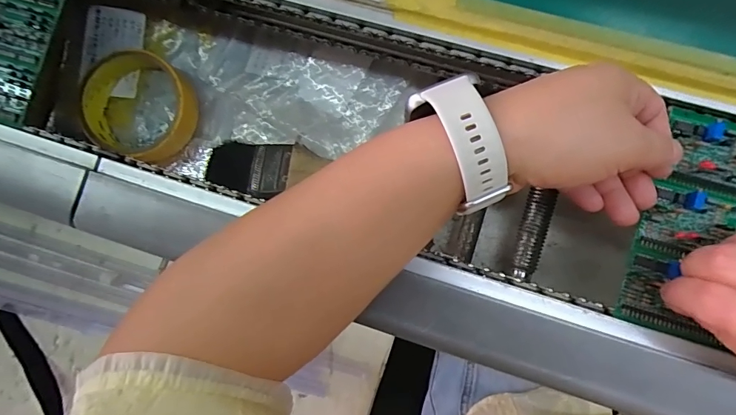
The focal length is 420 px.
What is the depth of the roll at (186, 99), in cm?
34.8
